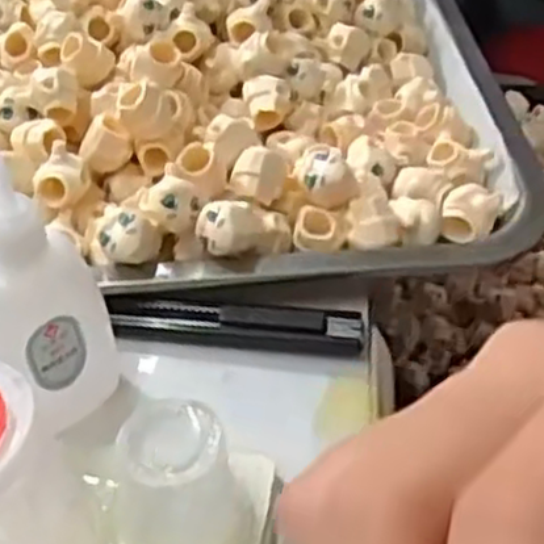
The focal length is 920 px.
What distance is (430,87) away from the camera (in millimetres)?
398

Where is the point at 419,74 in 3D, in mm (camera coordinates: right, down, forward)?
(65, -87, 406)

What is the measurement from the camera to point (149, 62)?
13.98 inches

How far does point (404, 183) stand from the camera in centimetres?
35.5

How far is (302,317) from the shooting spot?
0.315m

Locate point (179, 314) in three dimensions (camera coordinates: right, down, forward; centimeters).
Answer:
(-3.2, 1.5, 31.8)

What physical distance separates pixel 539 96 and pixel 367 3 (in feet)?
1.123

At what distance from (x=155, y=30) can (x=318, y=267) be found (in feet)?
0.431

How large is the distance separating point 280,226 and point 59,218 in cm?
8.2

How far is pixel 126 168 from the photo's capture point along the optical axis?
0.353 m

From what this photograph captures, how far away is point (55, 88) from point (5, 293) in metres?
0.121

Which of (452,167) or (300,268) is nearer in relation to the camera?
(300,268)

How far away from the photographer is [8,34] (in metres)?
0.371

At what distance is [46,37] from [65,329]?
0.499 feet

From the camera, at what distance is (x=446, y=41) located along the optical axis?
0.422 m

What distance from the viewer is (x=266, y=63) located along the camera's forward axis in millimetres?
377

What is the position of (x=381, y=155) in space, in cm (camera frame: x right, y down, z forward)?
(4.2, -4.6, 36.0)

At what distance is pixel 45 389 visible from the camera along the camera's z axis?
27.5 cm
